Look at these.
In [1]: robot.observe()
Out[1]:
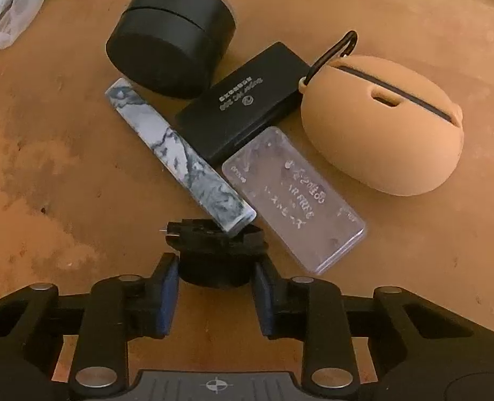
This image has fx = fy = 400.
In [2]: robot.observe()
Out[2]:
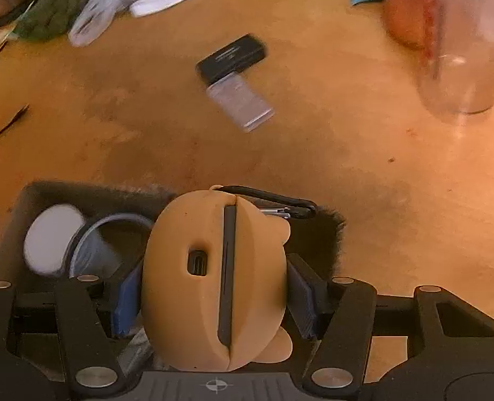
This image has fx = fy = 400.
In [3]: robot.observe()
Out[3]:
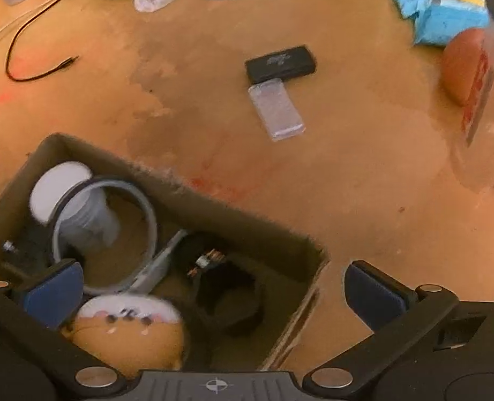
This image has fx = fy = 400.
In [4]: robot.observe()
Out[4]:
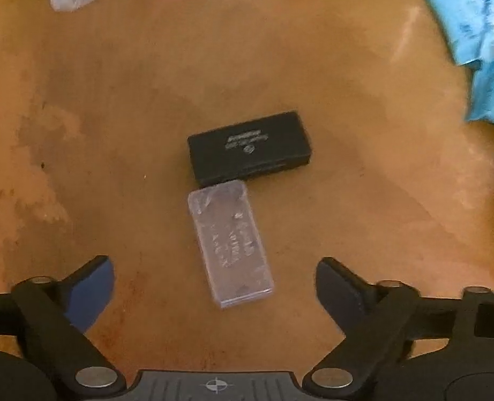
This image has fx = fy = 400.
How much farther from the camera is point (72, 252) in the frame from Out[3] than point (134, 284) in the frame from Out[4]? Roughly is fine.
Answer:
3 in
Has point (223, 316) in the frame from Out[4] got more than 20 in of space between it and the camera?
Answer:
no
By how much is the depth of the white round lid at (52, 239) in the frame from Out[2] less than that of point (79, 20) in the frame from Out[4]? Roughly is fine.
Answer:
2 in
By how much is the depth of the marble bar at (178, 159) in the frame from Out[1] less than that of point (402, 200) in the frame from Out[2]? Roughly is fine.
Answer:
4 in
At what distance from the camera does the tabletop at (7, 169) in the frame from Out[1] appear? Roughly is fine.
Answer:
9 in
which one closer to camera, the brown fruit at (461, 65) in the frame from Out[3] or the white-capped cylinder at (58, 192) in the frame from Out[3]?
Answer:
the white-capped cylinder
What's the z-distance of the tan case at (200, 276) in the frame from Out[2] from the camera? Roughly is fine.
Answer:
4 in
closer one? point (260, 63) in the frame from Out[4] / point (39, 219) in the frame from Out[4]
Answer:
point (39, 219) in the frame from Out[4]
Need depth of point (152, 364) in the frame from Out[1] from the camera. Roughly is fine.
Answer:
7 in
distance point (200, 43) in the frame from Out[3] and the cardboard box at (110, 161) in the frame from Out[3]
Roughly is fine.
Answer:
9 in
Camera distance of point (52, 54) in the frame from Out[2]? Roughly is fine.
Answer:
20 in
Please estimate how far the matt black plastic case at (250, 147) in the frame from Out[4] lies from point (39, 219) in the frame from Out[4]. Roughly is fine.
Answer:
6 in
